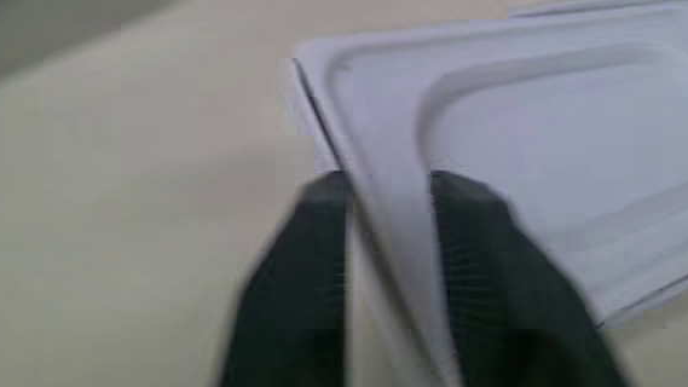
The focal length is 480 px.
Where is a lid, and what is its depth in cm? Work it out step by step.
Position in the image: (596, 117)
Edge pixels: (501, 21), (629, 305)
Apparent span = sqrt((629 - 501)^2 + (305 - 21)^2) = 312 px
True span: about 8.8 cm
Depth = focal length * true span / apparent span = 480 * 8.8 / 312 = 13.5 cm
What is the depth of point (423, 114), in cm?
12.3
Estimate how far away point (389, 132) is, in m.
0.113
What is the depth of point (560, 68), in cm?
15.0
